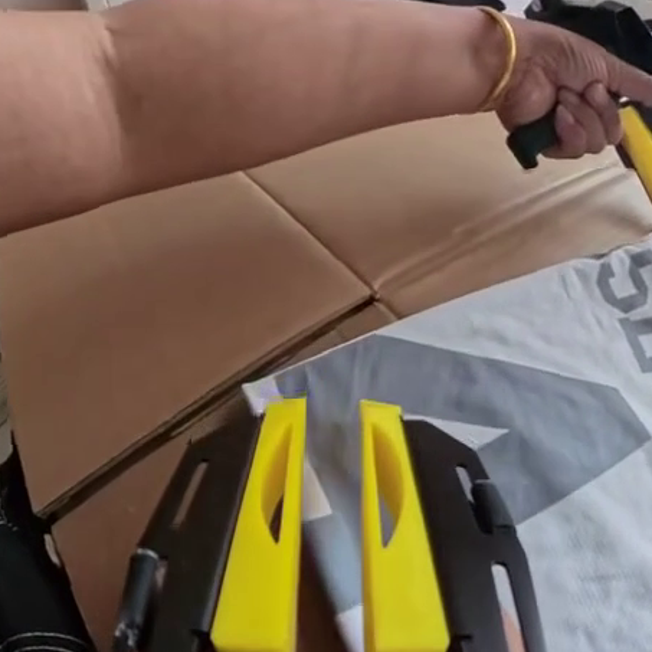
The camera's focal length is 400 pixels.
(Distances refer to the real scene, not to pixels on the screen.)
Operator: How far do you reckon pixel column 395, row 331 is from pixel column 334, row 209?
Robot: about 17.7 centimeters
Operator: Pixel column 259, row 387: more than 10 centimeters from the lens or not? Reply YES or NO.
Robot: YES
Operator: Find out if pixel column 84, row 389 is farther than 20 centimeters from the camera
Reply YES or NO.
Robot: YES
